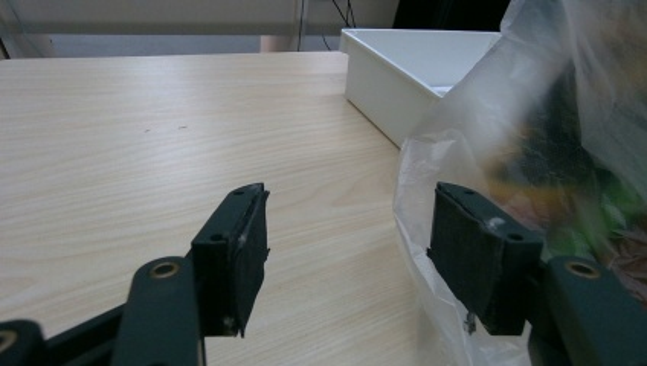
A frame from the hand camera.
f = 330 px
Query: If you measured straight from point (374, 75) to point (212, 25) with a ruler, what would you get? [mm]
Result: approx 1303 millimeters
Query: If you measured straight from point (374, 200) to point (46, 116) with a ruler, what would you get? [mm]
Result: approx 352 millimeters
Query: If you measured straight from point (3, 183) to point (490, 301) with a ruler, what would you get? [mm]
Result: approx 347 millimeters
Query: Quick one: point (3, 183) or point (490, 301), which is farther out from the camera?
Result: The more distant is point (3, 183).
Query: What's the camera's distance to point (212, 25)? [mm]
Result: It's about 1423 millimeters away.
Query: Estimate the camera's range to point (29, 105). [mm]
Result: Depth: 358 millimeters.
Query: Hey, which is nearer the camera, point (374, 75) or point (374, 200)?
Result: point (374, 200)
